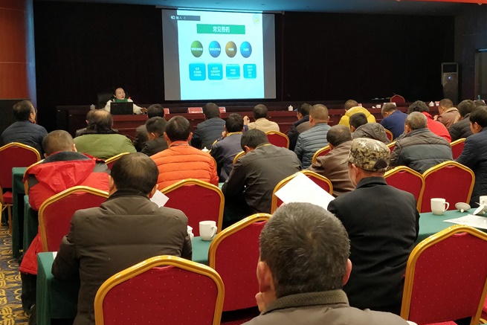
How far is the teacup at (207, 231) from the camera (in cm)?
202.9
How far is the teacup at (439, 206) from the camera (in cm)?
235.2
